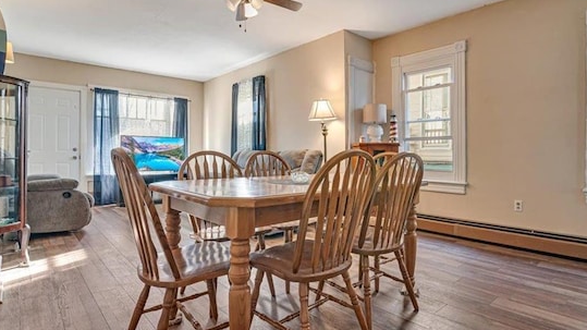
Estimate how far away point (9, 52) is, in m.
3.565
